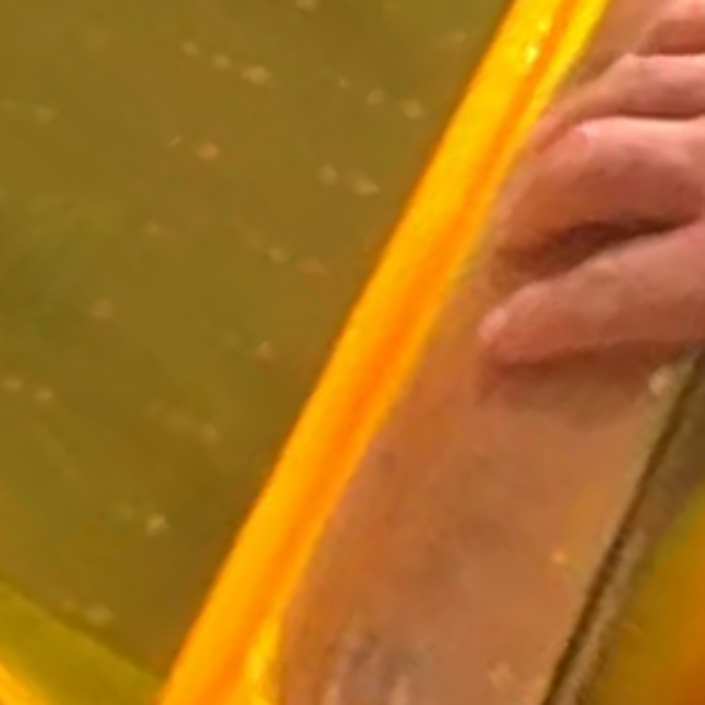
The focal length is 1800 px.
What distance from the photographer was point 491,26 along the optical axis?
1.842 feet

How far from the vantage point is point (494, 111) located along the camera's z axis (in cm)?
53.8

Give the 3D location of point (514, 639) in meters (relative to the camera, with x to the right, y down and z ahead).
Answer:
(0.039, 0.067, 0.431)

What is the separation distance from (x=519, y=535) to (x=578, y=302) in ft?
0.194

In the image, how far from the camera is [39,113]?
0.556m

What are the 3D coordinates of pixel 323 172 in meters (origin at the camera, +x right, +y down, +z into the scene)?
(-0.009, -0.055, 0.549)

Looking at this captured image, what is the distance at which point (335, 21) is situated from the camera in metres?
0.562

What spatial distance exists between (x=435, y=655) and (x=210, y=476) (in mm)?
110

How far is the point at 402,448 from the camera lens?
492 millimetres

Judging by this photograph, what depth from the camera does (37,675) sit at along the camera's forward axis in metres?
0.516

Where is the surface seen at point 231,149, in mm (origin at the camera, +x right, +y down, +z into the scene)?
(-37, -62, 551)

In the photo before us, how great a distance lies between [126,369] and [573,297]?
0.495 ft

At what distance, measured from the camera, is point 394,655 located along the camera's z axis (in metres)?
0.456

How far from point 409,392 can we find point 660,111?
108mm

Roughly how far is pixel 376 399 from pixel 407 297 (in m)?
0.033

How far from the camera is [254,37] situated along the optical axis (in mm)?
561

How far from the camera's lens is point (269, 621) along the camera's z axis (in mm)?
494
